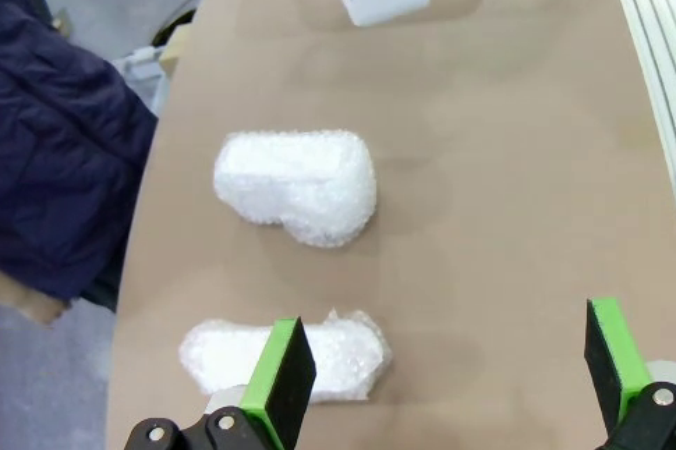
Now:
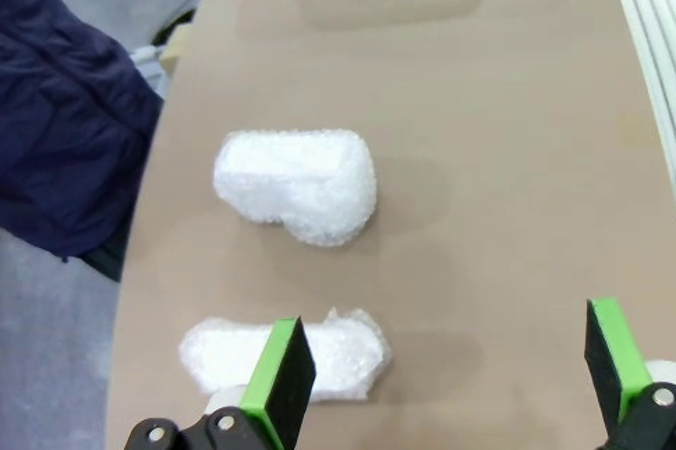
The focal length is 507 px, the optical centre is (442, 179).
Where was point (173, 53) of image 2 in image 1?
[173, 54]
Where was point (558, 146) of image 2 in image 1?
[558, 147]
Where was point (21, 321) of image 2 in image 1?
[21, 321]
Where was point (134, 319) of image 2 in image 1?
[134, 320]
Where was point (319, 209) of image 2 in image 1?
[319, 210]
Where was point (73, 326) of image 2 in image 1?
[73, 327]
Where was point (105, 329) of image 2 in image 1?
[105, 329]
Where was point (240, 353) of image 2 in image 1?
[240, 353]
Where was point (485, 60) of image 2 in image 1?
[485, 61]
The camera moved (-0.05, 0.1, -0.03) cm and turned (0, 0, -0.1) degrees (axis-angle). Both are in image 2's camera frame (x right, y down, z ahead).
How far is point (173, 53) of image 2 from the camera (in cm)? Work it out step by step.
Same point in image 1: (173, 54)
Lens distortion: too large to triangulate
Depth: about 156.9 cm
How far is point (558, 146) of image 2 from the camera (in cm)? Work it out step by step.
Same point in image 1: (558, 147)
Lens distortion: small
With the camera's turn undone = (558, 147) rotated by (0, 0, 0.1) degrees = (558, 147)
Shift in y = 147 - 146 = 1 px, too small to triangulate
Depth: about 50.9 cm
